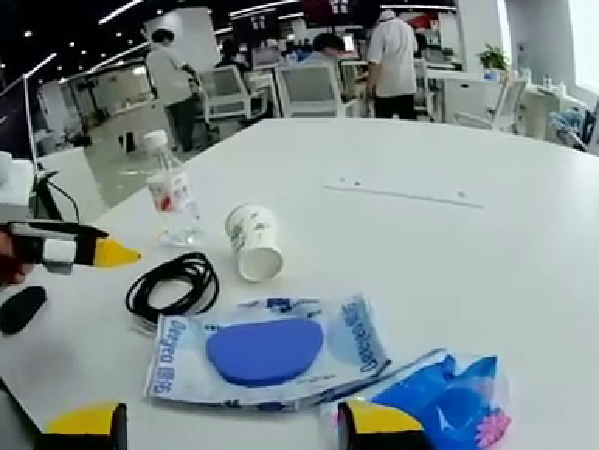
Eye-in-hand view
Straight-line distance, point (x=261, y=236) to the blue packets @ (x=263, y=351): 0.14 metres.
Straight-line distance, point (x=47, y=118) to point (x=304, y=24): 4.31 metres.
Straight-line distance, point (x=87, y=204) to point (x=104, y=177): 2.16 metres.
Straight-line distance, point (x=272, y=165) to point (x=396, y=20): 2.16 metres.
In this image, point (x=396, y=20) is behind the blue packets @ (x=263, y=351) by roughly 1.83 metres.
